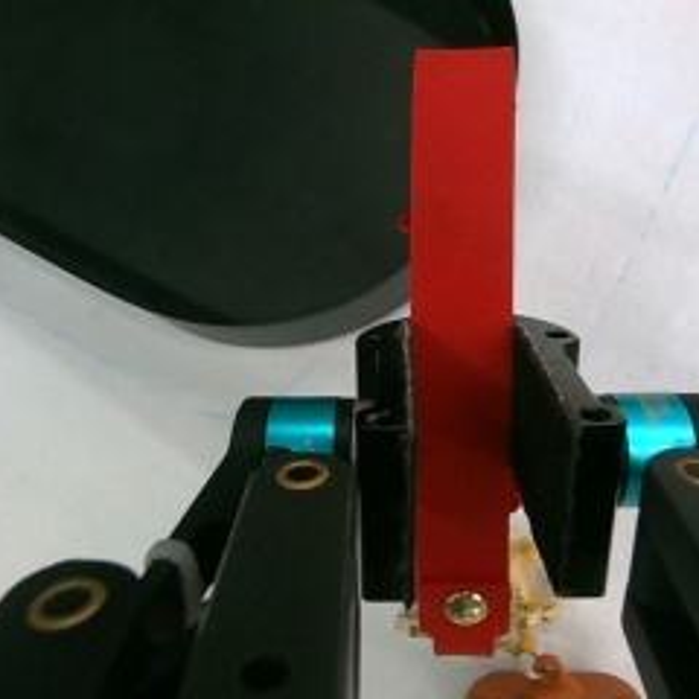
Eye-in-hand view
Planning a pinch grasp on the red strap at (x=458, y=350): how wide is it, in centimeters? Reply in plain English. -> From the image, the width of the red strap at (x=458, y=350) is estimated at 1.5 cm.
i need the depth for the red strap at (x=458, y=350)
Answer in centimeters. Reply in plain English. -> The distance between the lens and the red strap at (x=458, y=350) is 9.5 cm.
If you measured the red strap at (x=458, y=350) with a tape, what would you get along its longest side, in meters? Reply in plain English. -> The overall length of the red strap at (x=458, y=350) works out to 0.087 m.
